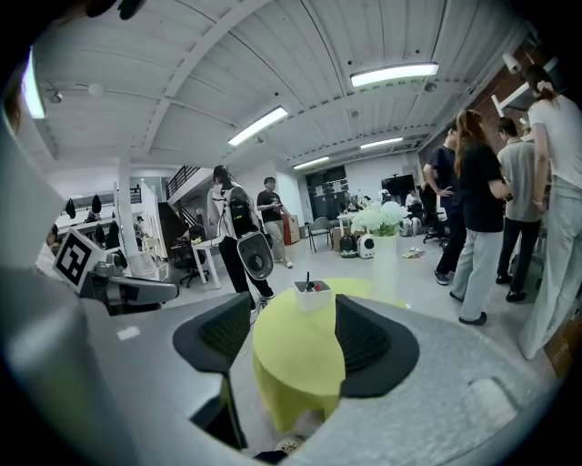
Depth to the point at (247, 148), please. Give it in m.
About 3.06 m.
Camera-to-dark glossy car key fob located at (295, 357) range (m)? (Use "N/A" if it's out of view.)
N/A
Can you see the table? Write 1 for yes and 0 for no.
1
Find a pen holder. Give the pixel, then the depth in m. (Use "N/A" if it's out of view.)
(314, 295), 0.41 m
